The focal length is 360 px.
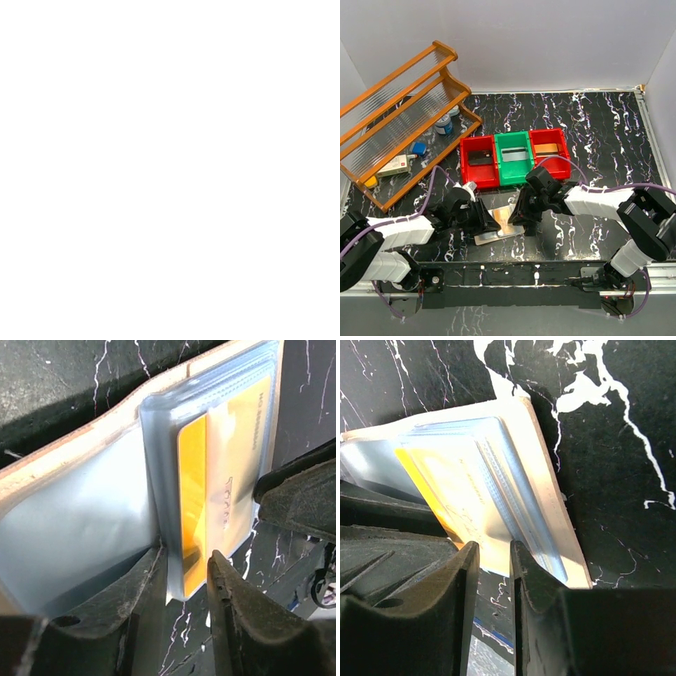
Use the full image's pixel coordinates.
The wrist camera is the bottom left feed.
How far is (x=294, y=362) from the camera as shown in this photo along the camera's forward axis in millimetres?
176

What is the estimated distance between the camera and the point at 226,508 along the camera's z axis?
0.515 ft

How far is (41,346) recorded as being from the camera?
0.090 m

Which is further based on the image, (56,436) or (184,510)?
(184,510)

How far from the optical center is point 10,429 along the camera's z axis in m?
0.093

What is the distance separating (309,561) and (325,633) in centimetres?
33.6

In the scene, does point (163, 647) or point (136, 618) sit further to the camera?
point (163, 647)

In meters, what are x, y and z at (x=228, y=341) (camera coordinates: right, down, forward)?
(0.023, -0.064, 0.136)

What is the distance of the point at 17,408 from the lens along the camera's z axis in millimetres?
92

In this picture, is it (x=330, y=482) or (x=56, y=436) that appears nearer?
(x=56, y=436)

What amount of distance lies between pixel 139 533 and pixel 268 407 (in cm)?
7.8

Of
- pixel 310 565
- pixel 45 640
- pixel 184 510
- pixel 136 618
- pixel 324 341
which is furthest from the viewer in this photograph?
pixel 310 565

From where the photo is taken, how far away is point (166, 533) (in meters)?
0.143

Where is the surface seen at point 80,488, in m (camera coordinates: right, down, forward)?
(-0.026, -0.006, 0.110)

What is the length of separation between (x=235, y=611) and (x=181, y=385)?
7.5 centimetres

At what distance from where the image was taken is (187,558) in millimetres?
148

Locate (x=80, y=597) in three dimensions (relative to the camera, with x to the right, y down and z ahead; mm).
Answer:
(-30, 31, 126)

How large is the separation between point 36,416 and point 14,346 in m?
0.017

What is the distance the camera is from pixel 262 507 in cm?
14.7

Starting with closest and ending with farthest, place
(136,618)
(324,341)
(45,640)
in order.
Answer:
(45,640), (136,618), (324,341)

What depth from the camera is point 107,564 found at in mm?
130

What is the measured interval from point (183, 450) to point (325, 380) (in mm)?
138

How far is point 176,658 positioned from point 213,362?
0.167 m
